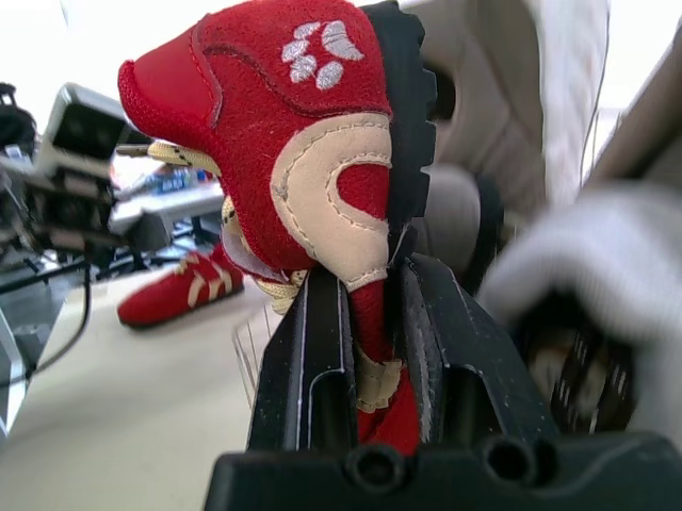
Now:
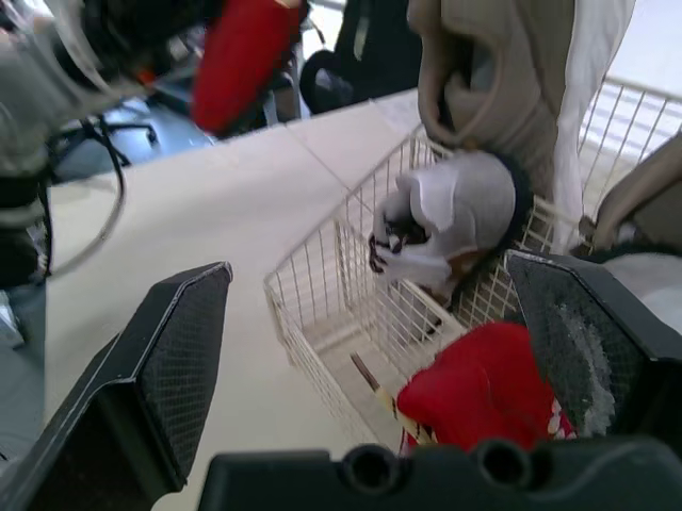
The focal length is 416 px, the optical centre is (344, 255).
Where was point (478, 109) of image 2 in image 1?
[450, 140]
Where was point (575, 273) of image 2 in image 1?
on the gripper
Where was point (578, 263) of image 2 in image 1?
on the gripper
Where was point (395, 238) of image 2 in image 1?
moved
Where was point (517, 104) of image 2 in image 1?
[486, 124]
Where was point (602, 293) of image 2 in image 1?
on the gripper
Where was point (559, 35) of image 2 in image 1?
[520, 55]
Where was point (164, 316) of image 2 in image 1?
on the gripper
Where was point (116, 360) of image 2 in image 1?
on the gripper
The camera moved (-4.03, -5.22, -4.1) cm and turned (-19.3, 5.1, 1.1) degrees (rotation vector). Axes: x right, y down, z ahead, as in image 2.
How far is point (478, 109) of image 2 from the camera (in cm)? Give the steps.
Same point in image 1: (450, 140)
Lens distortion: small
Corrected for the turn = (450, 140) rotated by (19.3, -5.1, -1.1) degrees = (422, -31)
Shift in y = -31 - 109 = -140 px
Pixels from centre = -31 - 255 = -286 px
Depth = (focal length * move down - pixels from centre * move ahead) / shift = (416 * (-5.22) - (-286) * (-4.1)) / (-140) = (-2171.52 - 1172.6) / (-140) = -3344.12 / (-140) = 23.9 cm
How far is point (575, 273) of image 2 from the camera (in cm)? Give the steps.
Same point in image 1: it moves with the camera, so can't triangulate
Estimated depth: about 7.6 cm
